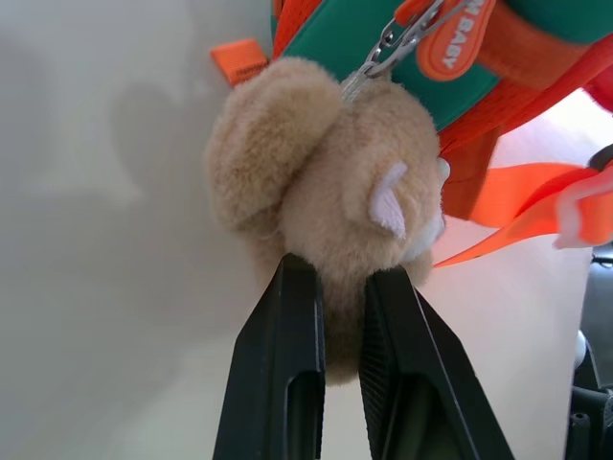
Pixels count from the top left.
Query: Is the camera more than 0.059 m away from the metal clip? (yes/no)
Result: yes
Query: How far back from the lens is pixel column 218, row 150 in m?
Result: 0.09
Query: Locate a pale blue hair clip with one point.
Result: pale blue hair clip not visible
Query: Depth estimate for pixel column 252, row 327, please. In m, please.
Result: 0.07
